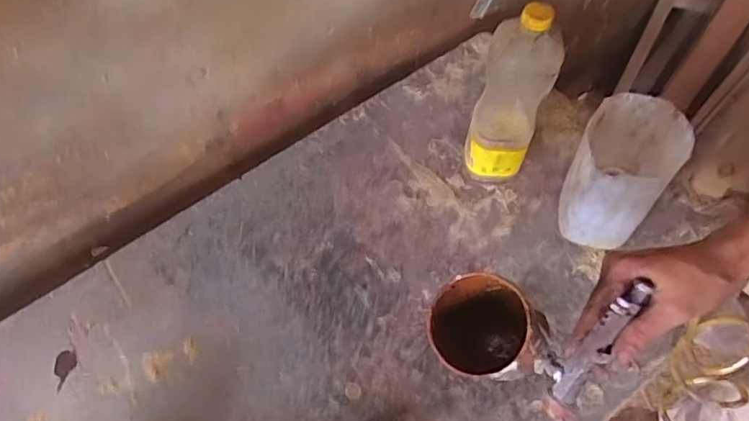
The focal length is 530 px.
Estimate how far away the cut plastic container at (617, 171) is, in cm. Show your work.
Edge pixels: (667, 100), (564, 239)
Physical size: about 21.3 cm
Apparent size = sqrt((667 - 564)^2 + (239 - 100)^2) = 173 px
Distance from the camera = focal length * physical size / apparent size = 530 * 21.3 / 173 = 65.3 cm
